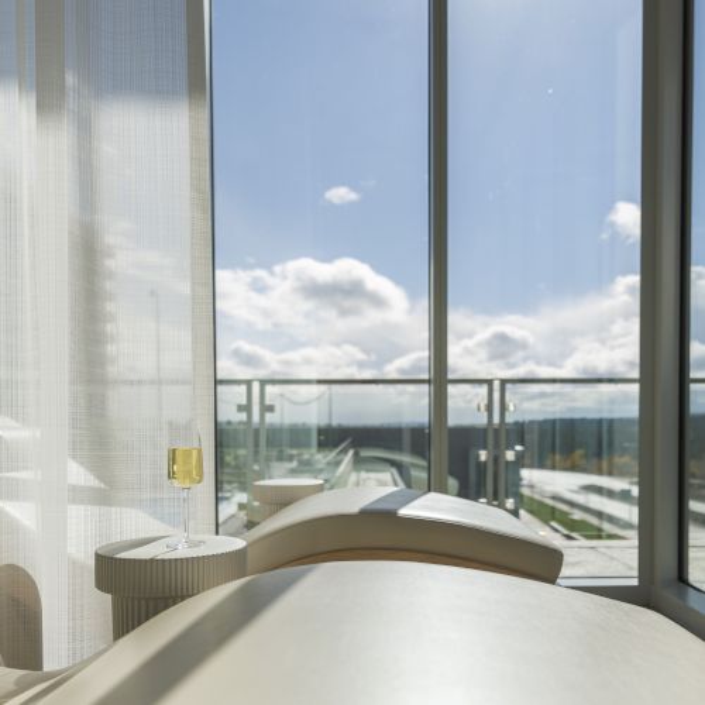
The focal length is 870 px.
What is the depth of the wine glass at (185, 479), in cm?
204.7
